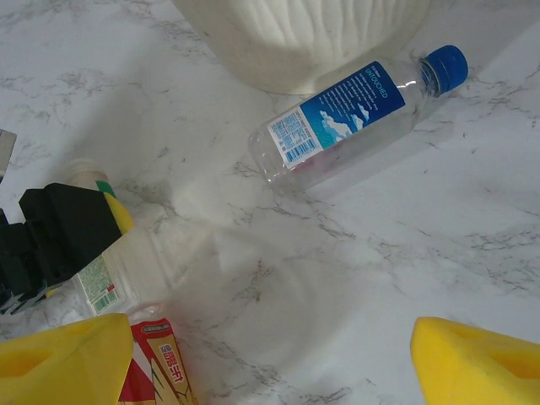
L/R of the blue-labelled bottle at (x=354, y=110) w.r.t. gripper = Right
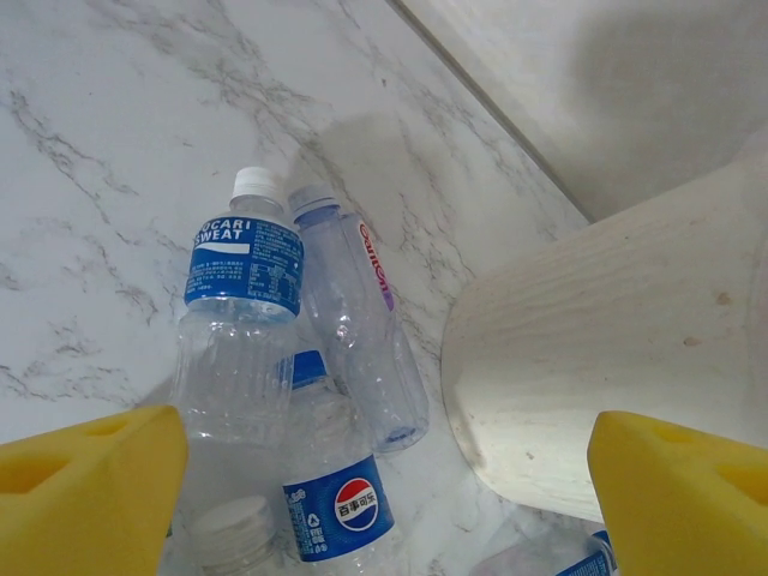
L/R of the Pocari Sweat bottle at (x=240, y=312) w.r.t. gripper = Left
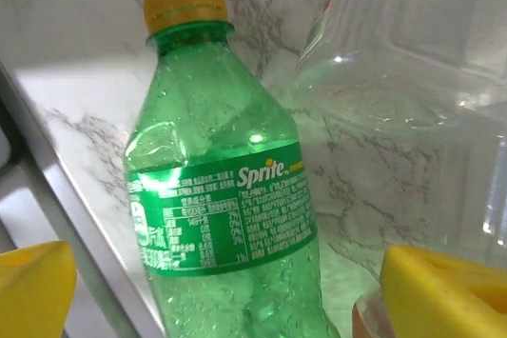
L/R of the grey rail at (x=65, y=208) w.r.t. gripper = Left
